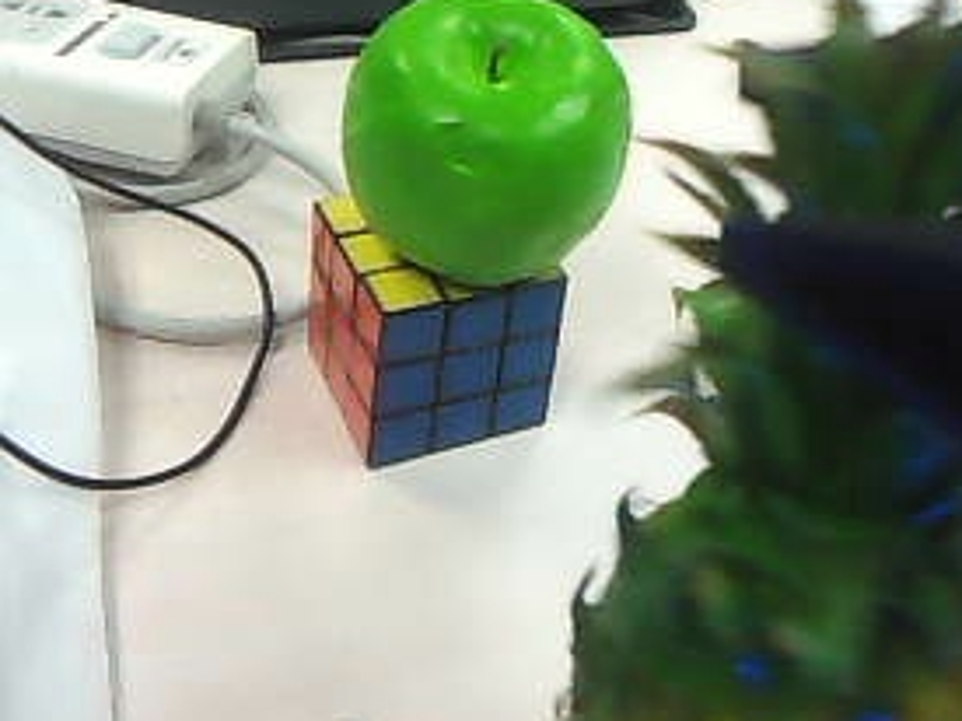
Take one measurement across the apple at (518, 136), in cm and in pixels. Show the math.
True size ≈ 7.5 cm
Opposite edges: (344, 136), (627, 136)
Size in the image = 627 - 344 = 283 px
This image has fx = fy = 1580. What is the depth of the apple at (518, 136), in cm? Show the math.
Depth = focal length · true size / size in the image = 1580 · 7.5 / 283 = 41.9 cm
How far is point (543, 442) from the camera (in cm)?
47.9
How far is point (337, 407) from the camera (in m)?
0.477
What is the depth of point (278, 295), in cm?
51.3
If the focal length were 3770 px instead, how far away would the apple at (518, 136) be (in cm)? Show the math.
Depth = focal length · true size / size in the image = 3770 · 7.5 / 283 = 99.9 cm
